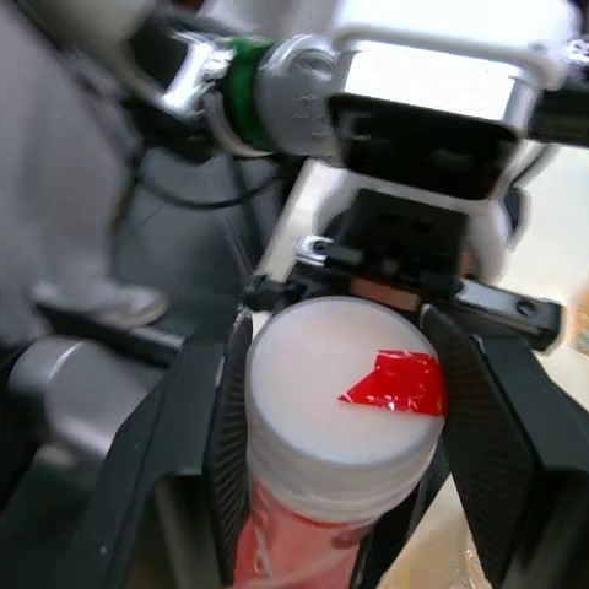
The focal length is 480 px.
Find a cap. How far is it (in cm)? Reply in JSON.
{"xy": [342, 399], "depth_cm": 8.3}
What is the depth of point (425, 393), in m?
0.083
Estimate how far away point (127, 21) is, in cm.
23.9
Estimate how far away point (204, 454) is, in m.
0.061
